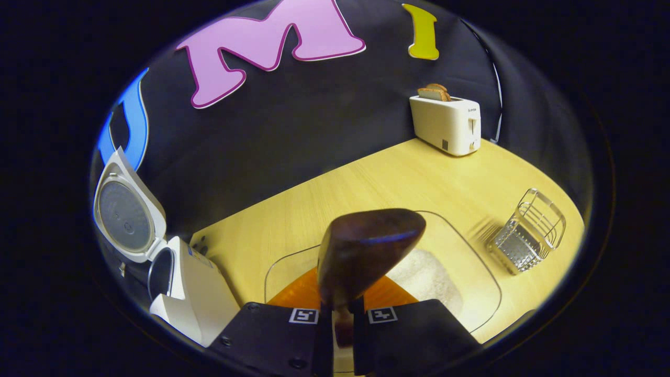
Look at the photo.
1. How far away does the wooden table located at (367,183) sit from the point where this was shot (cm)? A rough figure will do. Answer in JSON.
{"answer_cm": 40}
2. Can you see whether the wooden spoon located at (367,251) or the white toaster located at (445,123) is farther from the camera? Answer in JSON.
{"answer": "white toaster"}
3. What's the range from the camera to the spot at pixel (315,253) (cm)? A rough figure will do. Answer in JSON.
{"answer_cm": 29}
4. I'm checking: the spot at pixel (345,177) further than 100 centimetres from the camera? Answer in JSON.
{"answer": false}
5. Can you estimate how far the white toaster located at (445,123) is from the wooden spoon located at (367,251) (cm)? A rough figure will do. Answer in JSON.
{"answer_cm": 44}
